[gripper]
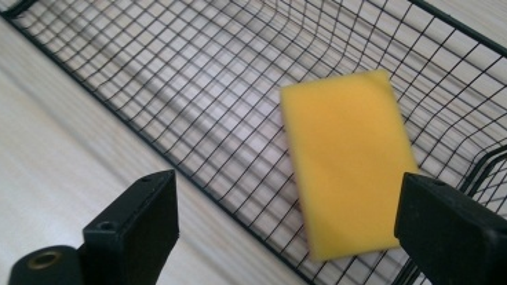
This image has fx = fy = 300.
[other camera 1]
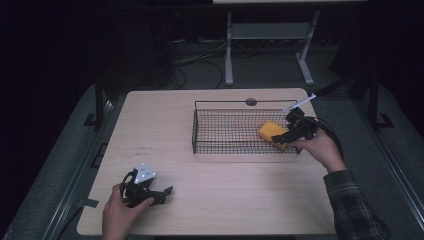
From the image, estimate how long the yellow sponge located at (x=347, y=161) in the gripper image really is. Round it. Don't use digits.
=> Eleven centimetres.
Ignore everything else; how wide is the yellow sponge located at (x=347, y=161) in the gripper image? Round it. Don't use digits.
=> Seven centimetres.
